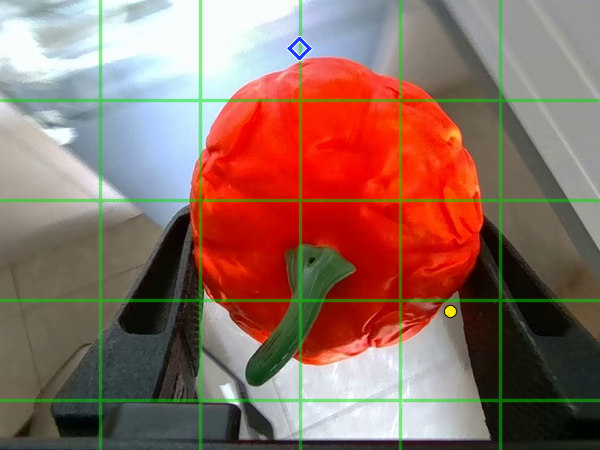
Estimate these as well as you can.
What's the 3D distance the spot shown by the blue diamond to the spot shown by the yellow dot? roughly 830 mm
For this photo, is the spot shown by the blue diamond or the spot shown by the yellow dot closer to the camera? the spot shown by the blue diamond
